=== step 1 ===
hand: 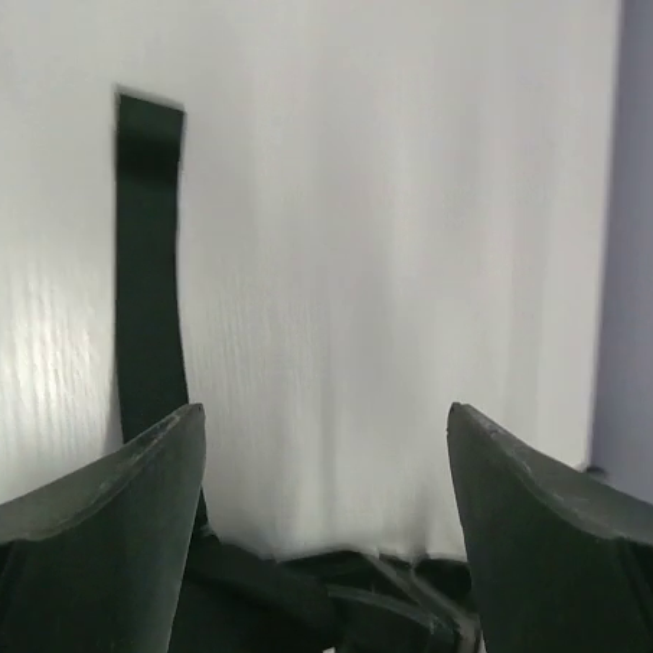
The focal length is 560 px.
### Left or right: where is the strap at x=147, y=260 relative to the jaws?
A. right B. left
B

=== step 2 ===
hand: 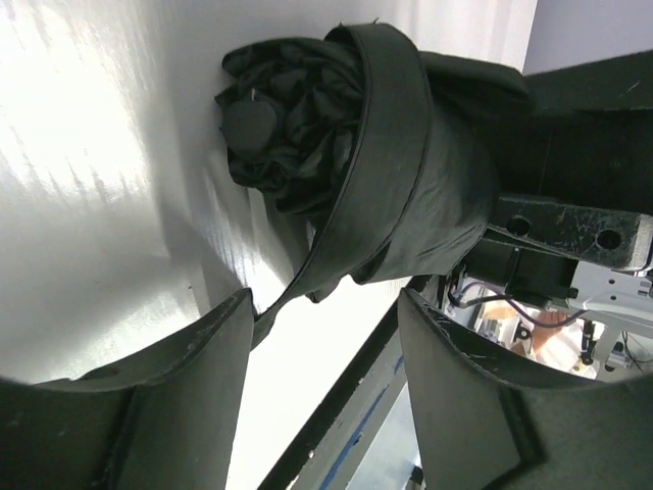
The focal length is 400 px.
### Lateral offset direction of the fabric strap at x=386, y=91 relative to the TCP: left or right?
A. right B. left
A

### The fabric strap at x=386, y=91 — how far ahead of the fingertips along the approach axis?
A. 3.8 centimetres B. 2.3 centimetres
B

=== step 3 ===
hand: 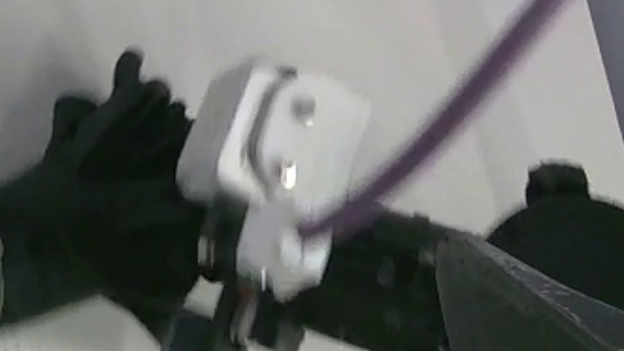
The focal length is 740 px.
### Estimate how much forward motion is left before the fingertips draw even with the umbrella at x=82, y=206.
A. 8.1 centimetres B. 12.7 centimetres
A

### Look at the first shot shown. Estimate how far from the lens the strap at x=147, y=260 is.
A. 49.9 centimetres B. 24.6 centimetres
B

